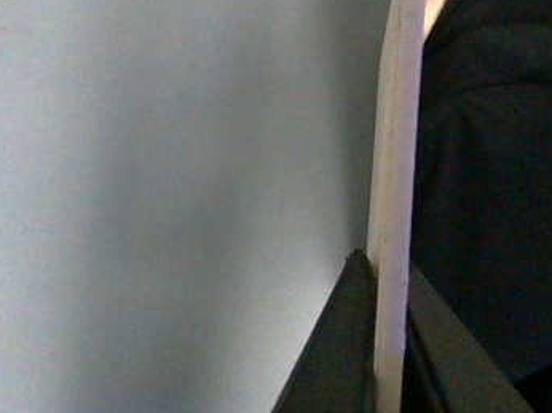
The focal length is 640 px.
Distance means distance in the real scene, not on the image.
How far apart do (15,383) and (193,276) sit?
10.5cm

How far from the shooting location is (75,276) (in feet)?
1.062

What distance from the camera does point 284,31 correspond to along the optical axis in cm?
30.6

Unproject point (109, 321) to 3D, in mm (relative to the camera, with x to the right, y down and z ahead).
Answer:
(-82, 56, 323)

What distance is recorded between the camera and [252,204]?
31.2 centimetres

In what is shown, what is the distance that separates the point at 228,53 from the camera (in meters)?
0.310

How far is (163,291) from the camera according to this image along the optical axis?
1.047 feet

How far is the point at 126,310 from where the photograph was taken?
1.055 ft

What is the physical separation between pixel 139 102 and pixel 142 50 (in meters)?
0.026

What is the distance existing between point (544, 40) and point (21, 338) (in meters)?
0.283

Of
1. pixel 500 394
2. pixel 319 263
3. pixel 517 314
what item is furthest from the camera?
pixel 319 263

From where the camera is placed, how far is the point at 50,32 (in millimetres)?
320

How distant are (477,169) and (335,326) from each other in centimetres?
19.9

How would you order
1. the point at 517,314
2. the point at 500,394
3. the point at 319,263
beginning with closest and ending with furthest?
1. the point at 500,394
2. the point at 517,314
3. the point at 319,263

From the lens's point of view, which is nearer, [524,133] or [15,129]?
[524,133]

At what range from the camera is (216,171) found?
313mm

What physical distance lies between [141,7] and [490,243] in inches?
7.89

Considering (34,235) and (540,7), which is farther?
(34,235)

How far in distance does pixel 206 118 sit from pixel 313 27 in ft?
0.225

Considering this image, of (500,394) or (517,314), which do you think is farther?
(517,314)

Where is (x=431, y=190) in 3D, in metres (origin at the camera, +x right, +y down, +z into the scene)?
(0.064, -0.007, 0.259)

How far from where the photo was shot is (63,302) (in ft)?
1.066

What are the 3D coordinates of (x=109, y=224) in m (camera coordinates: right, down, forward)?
(-0.082, 0.008, 0.321)
